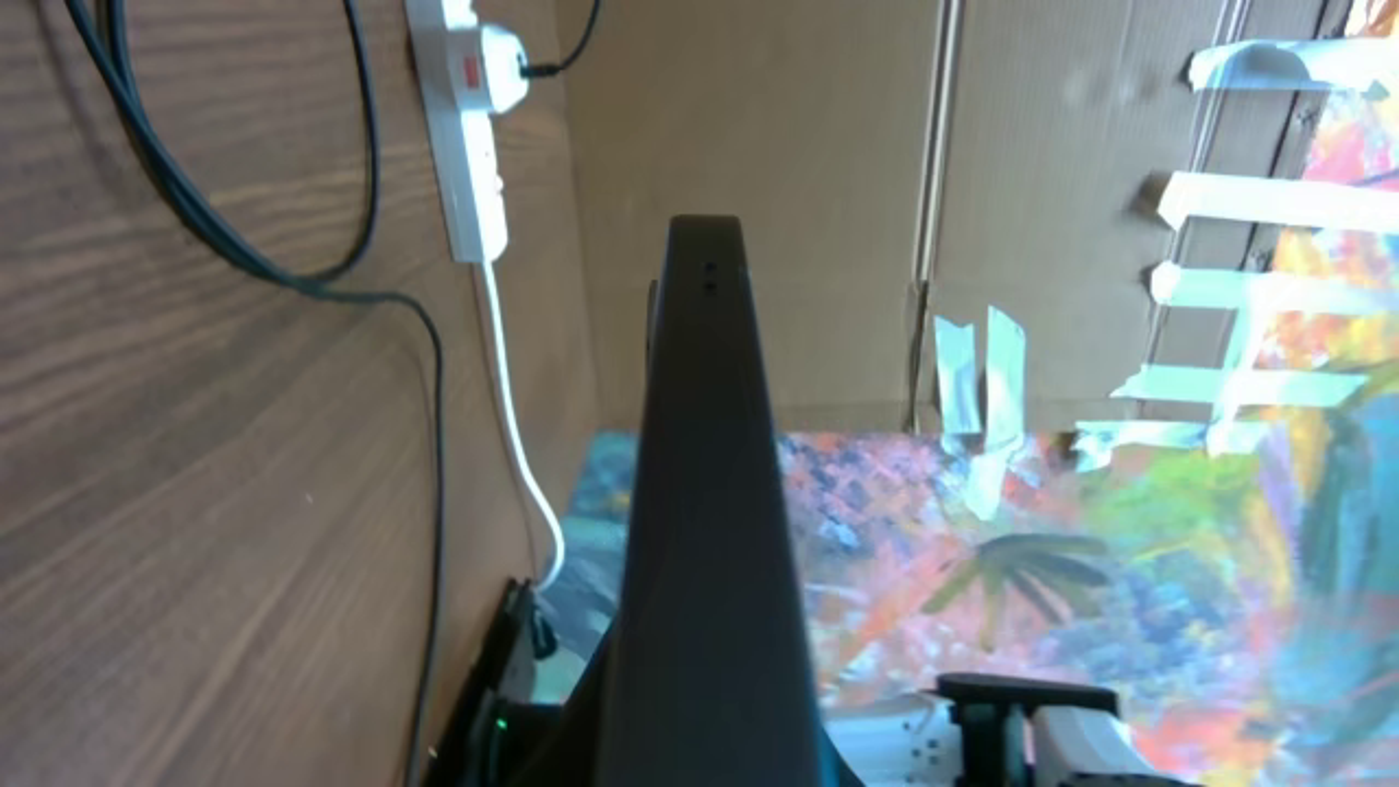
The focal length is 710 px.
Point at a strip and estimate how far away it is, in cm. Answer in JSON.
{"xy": [1168, 383], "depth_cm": 99.5}
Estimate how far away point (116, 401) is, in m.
0.230
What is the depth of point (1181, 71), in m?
0.827
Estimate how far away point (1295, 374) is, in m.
0.988
